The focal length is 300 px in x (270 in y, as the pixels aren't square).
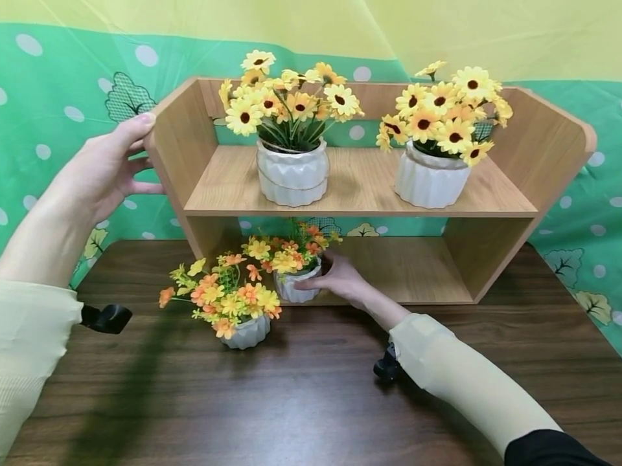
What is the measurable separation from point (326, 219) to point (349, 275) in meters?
0.221

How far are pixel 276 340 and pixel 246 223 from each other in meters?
0.294

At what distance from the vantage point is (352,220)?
691mm

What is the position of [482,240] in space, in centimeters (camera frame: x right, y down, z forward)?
(31.3, 1.5, 53.1)

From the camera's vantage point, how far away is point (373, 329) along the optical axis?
0.536 metres

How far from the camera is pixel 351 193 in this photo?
0.428 metres

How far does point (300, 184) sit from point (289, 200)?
0.091 feet

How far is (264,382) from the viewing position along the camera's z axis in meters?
0.478

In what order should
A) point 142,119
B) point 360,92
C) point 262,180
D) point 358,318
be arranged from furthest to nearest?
point 358,318 > point 360,92 > point 262,180 > point 142,119

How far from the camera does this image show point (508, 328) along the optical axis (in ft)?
1.736

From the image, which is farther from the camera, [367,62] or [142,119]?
[367,62]

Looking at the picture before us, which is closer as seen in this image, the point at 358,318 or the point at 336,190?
the point at 336,190

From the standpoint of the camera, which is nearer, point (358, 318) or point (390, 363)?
point (390, 363)

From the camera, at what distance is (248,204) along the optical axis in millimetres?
407

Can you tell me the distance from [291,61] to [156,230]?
1.648 feet

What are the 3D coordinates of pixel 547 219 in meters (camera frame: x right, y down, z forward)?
(0.497, -0.031, 0.604)

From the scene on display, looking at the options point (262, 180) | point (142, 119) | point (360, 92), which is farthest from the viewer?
point (360, 92)

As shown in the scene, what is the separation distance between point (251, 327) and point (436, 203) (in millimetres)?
346

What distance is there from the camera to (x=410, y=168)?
37.6 centimetres

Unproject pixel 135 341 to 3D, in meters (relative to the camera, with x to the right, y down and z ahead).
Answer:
(-0.296, 0.205, 0.533)

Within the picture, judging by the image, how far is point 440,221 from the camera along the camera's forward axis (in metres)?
0.694

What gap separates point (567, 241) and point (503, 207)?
0.356 metres

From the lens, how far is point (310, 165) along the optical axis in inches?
14.27
